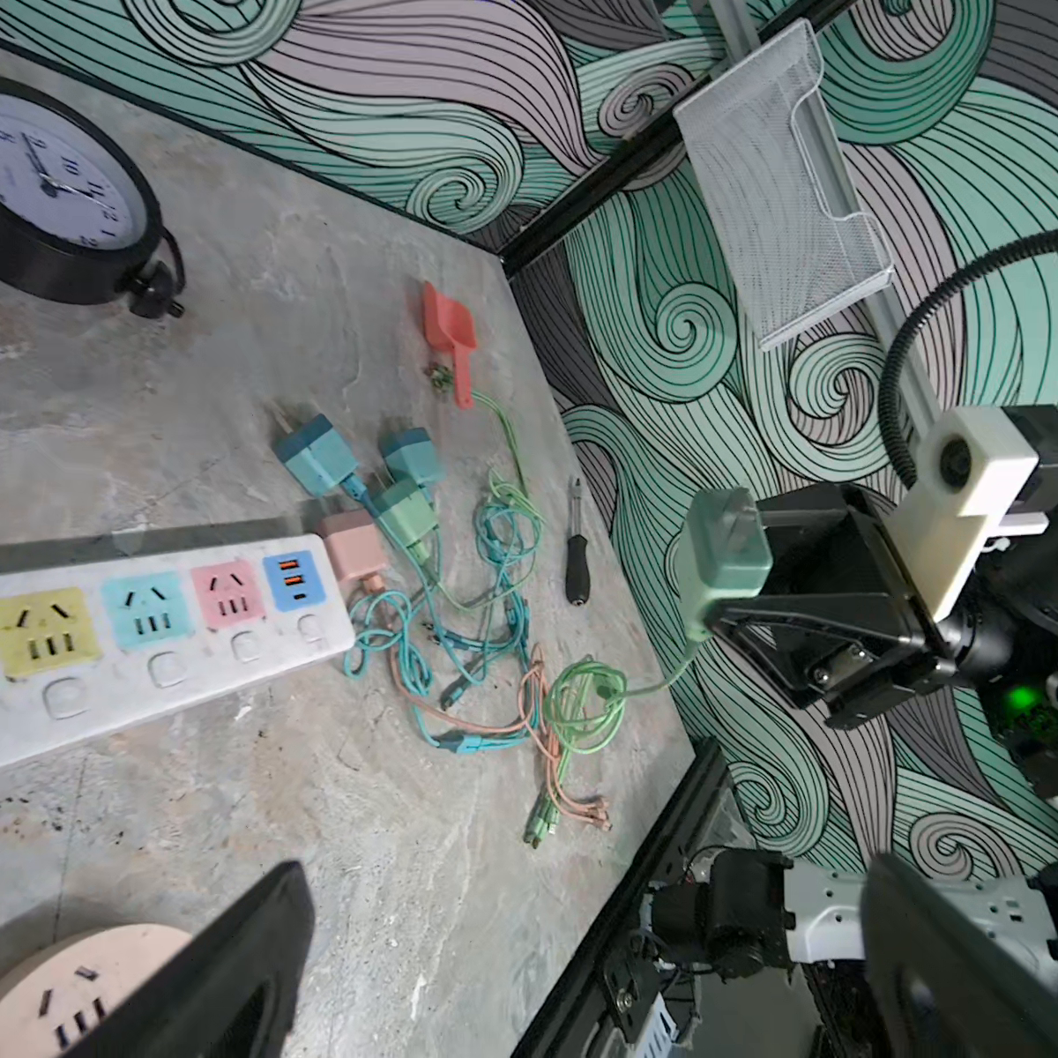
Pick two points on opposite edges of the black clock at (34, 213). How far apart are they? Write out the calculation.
Actual span ≈ 10.8 cm
Edges: (5, 281), (78, 114)
Apparent span = √((78 − 5)² + (281 − 114)²) = 182 px
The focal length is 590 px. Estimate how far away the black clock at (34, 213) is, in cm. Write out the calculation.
Depth = focal length × actual span / apparent span = 590 × 10.8 / 182 = 35.0 cm
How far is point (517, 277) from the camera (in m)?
0.903
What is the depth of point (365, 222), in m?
0.613
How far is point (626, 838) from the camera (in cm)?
62.4
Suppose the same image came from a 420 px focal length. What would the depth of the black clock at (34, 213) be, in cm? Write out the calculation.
Depth = focal length × actual span / apparent span = 420 × 10.8 / 182 = 24.9 cm
